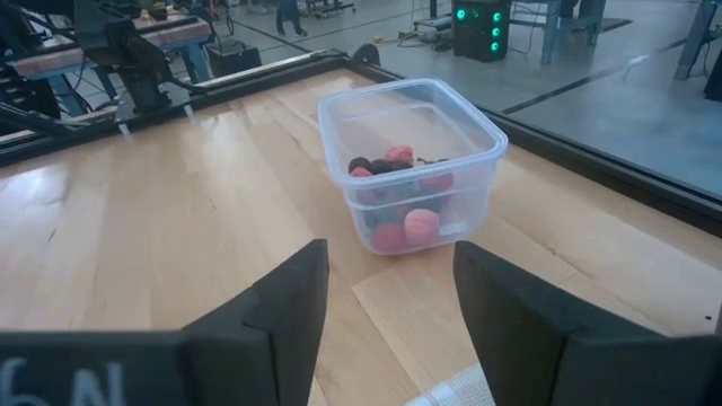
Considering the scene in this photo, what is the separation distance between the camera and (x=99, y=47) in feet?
1.770

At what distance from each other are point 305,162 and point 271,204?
0.084m

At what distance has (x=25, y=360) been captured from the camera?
0.036m

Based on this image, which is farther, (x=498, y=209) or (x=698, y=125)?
(x=698, y=125)

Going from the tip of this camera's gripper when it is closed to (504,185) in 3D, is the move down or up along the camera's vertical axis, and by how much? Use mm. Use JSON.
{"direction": "up", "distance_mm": 34}

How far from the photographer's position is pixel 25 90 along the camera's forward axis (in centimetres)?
164.7

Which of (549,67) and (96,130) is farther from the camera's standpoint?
(549,67)

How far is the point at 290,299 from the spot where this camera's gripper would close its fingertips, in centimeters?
4.8

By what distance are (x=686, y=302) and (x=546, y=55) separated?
11.631 ft

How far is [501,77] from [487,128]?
3.202 m

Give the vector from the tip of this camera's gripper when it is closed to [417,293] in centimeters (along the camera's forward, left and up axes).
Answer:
(15.5, -3.1, -4.8)

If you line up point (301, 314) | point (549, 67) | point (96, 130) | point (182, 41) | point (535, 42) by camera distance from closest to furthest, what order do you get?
point (301, 314), point (96, 130), point (182, 41), point (549, 67), point (535, 42)

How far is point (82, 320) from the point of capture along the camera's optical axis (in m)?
0.280

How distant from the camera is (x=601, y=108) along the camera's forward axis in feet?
7.888

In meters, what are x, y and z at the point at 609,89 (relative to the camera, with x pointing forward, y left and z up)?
(2.621, -1.792, 0.805)

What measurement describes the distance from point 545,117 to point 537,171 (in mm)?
2359

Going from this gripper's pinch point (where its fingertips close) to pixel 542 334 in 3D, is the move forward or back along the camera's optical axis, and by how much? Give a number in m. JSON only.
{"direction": "back", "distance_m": 0.046}

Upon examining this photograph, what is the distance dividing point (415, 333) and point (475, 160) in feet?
0.386

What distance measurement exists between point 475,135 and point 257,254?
205 mm

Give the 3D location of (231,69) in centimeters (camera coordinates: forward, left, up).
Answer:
(237.9, 83.5, 85.8)

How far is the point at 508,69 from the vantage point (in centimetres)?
323.2

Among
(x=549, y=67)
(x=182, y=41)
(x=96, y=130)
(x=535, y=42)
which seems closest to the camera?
(x=96, y=130)

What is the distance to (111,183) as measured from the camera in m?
0.472

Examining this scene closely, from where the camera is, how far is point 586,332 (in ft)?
0.187

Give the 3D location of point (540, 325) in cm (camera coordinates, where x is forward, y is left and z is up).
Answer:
(6.4, -3.1, -2.2)

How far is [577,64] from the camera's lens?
121.90 inches

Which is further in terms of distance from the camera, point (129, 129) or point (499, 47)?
point (499, 47)
